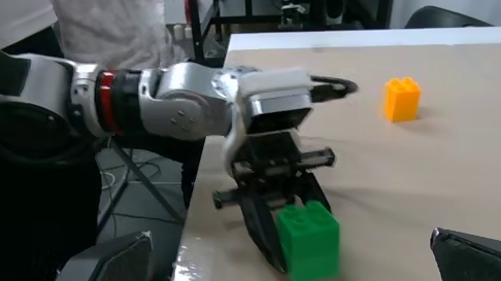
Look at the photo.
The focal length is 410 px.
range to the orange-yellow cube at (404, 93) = 450 mm.
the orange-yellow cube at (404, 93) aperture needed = 35 mm.
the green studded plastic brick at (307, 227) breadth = 37 mm.
